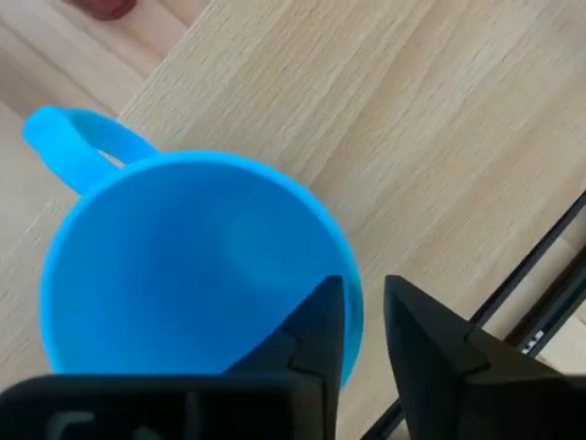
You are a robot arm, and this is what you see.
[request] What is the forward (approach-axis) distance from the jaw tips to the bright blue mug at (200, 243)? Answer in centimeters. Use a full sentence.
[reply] For the fingertips to be even with the bright blue mug at (200, 243), the arm must advance 4.2 centimeters.
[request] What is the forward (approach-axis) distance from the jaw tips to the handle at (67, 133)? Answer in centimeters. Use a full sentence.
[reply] For the fingertips to be even with the handle at (67, 133), the arm must advance 2.0 centimeters.
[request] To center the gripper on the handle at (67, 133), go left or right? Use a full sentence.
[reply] The handle at (67, 133) is positioned to the gripper's left.
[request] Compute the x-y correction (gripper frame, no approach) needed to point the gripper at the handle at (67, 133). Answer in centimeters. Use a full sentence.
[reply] In the gripper's frame, pointing the fingers straight at the handle at (67, 133) calls for a shift of 8.7 centimeters to the left and 4.0 centimeters up.
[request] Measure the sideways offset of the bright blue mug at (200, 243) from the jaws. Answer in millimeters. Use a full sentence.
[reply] For the fingers to line up with the bright blue mug at (200, 243), the hand should shift 60 millimeters to the left.
